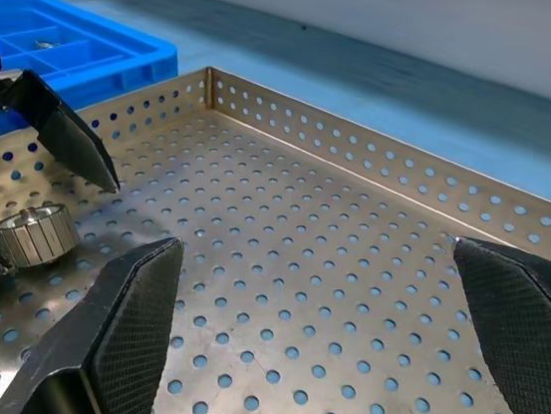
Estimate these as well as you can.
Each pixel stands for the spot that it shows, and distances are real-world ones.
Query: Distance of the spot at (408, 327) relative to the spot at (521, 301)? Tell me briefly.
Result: It's about 12.5 cm.
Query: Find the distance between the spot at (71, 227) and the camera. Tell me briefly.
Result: Around 20.8 cm.
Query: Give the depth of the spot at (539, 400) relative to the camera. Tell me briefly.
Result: Looks like 6.7 cm.
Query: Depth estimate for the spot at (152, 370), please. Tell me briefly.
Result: The camera is 7.7 cm from the spot at (152, 370).
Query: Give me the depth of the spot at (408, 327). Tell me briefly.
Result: 19.1 cm.
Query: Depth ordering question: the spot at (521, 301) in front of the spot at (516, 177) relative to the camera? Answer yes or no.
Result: yes
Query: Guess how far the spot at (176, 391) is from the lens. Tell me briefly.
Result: Its depth is about 16.0 cm.
